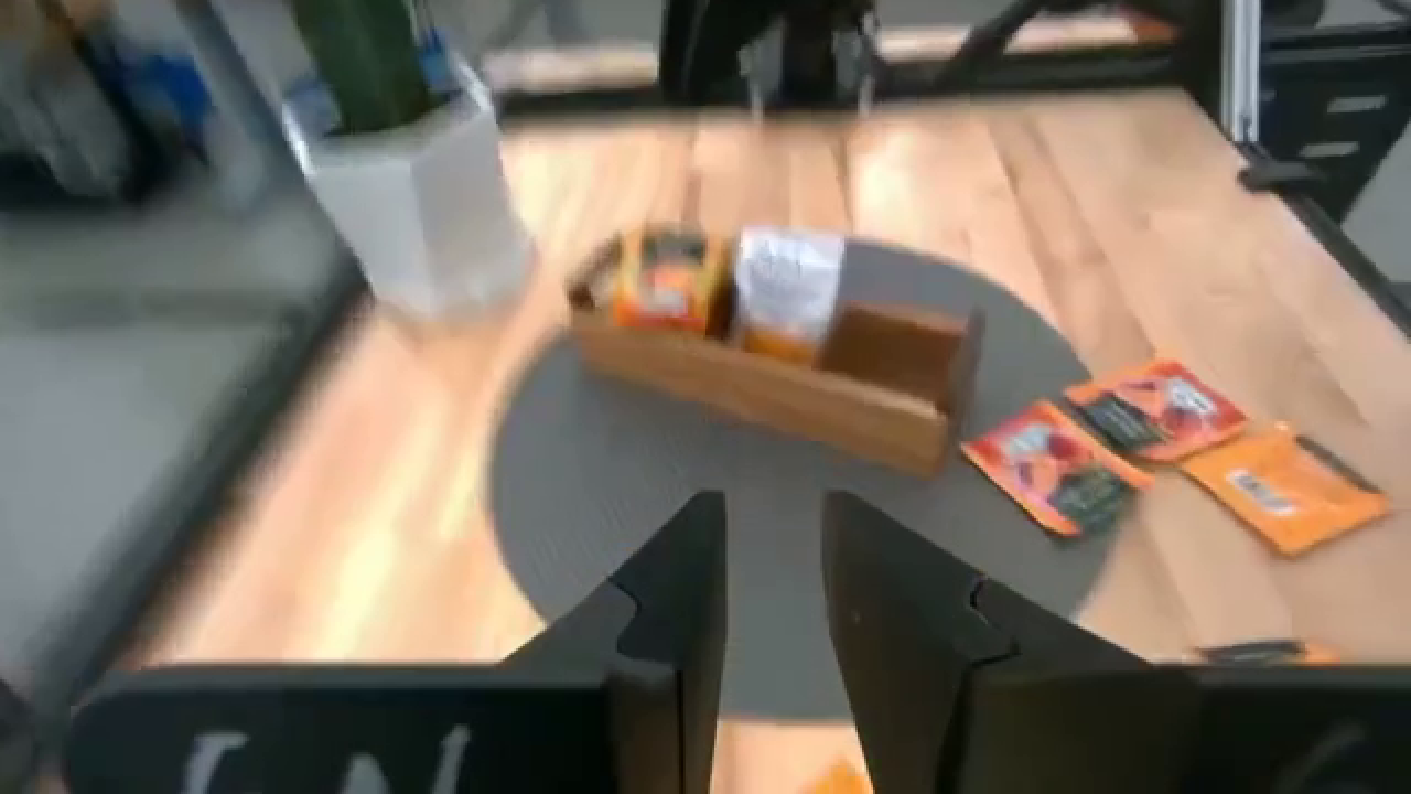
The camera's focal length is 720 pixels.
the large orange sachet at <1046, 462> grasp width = 7.7 cm
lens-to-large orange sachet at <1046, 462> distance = 39.4 cm
